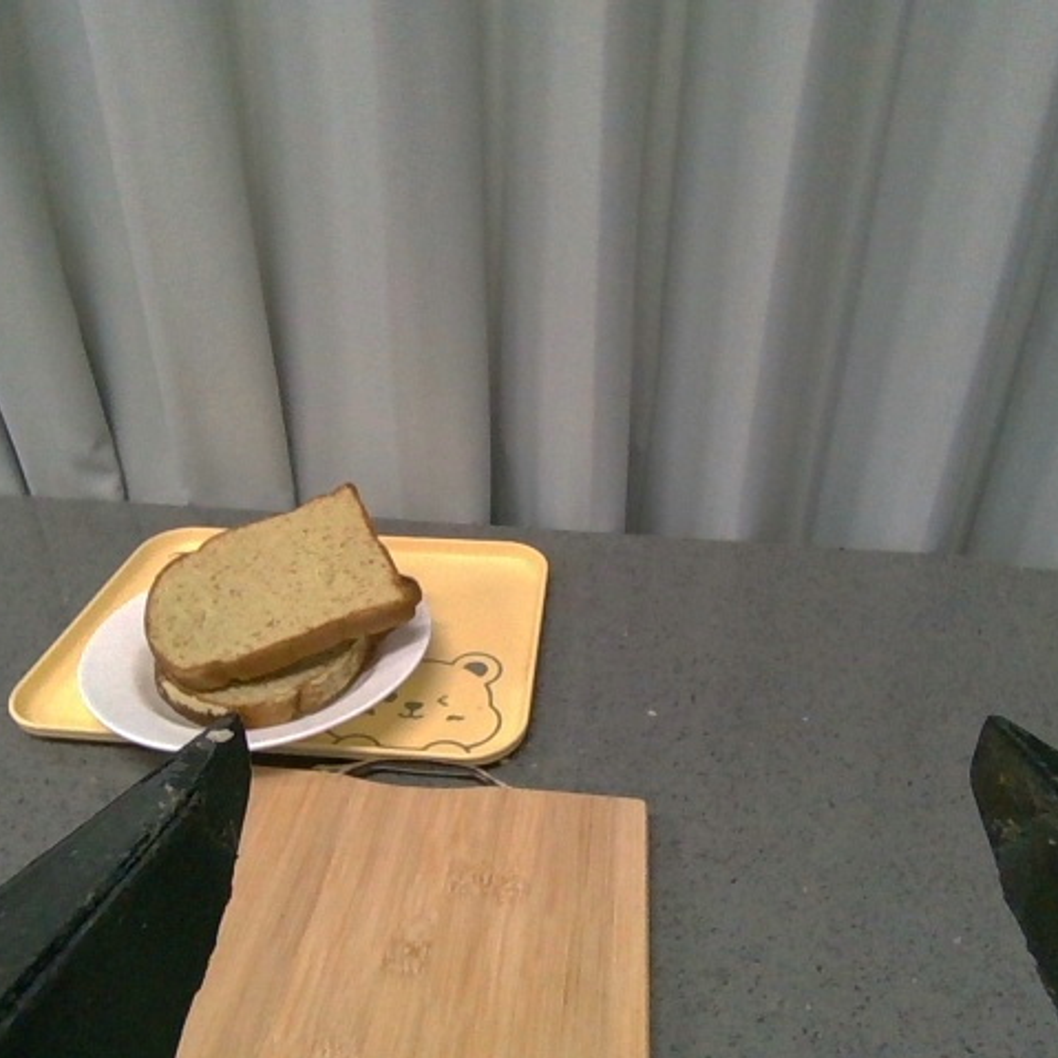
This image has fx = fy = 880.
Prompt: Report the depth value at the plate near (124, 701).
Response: 49.3 centimetres.

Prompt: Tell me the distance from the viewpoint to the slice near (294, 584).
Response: 49.3 centimetres.

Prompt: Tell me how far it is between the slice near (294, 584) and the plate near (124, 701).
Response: 11.7 centimetres.

